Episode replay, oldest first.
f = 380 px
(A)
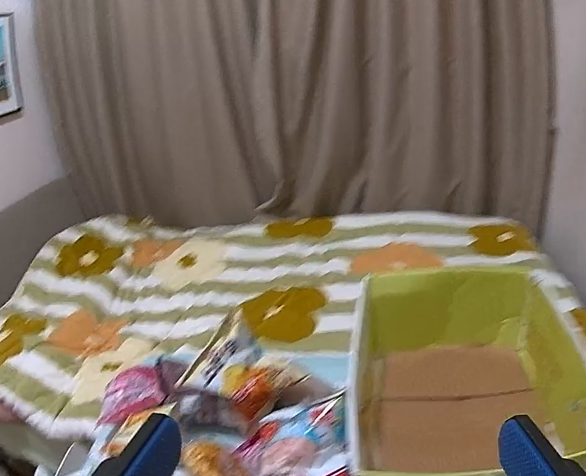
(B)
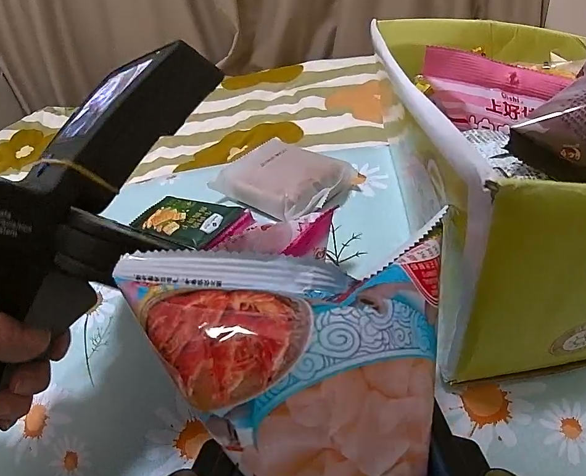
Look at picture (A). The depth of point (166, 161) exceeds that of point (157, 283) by 0.39 m.
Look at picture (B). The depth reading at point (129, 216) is 0.34 m.
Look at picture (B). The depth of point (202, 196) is 0.34 m.
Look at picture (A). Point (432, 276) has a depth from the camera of 0.49 m.
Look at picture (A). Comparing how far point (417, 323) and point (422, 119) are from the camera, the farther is point (422, 119).
